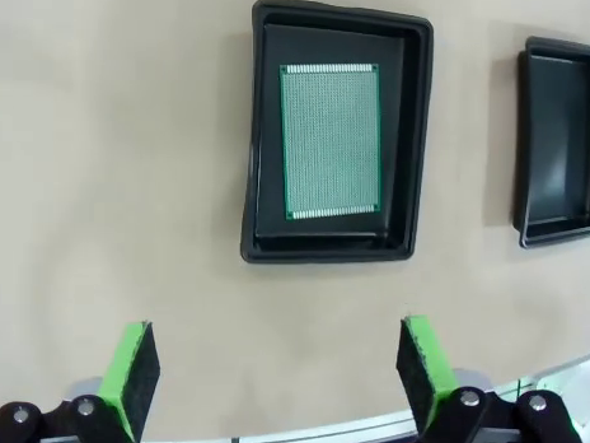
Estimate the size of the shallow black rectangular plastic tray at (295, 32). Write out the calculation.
True size ≈ 19.0 cm
Opposite edges: (330, 262), (344, 8)
Size in the image = √((344 − 330)² + (262 − 8)²) = 254 px
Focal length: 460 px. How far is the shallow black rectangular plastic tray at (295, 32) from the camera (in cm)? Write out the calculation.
Depth = focal length × true size / size in the image = 460 × 19.0 / 254 = 34.4 cm
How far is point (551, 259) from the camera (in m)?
0.425
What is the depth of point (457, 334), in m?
0.421
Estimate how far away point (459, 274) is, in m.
0.406
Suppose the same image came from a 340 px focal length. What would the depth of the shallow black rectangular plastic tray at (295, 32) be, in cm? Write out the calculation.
Depth = focal length × true size / size in the image = 340 × 19.0 / 254 = 25.4 cm
